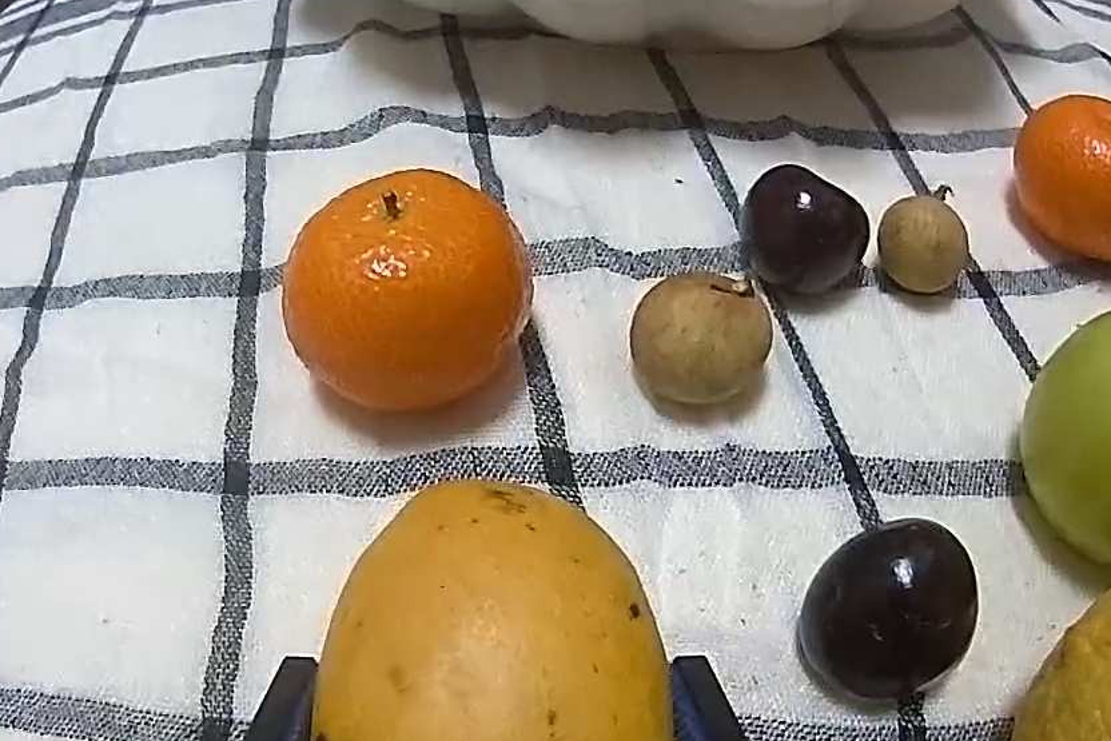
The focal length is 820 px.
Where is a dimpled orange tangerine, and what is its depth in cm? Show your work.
Position in the image: (406, 290)
Edges: (284, 326), (527, 260)
Span in pixels = √((527 - 284)² + (326 - 260)²) = 252 px
Actual span ≈ 4.6 cm
Distance from the camera = focal length · actual span / span in pixels = 820 · 4.6 / 252 = 15.0 cm
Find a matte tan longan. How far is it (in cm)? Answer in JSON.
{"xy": [700, 341], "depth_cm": 14.2}
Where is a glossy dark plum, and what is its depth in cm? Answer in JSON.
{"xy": [887, 610], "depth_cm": 11.1}
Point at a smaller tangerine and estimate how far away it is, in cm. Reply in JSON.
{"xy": [1094, 176], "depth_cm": 15.1}
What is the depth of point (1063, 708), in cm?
8.7
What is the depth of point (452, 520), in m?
0.109
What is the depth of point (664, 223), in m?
0.185
